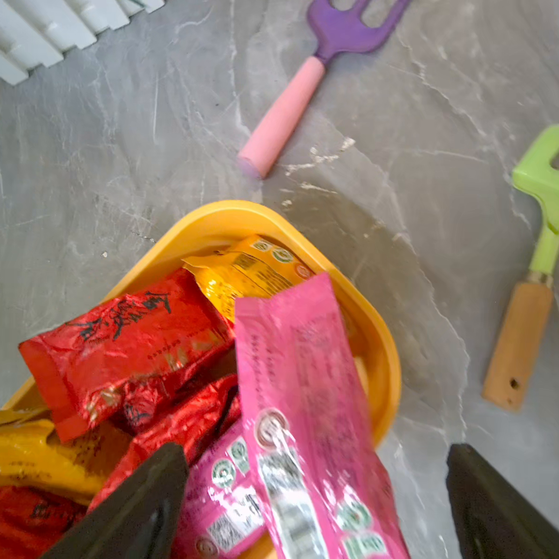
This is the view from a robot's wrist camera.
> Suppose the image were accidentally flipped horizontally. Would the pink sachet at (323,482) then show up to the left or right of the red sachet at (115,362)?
Left.
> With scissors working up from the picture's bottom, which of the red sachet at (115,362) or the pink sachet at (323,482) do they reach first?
The pink sachet.
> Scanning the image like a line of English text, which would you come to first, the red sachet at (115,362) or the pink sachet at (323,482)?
The red sachet.
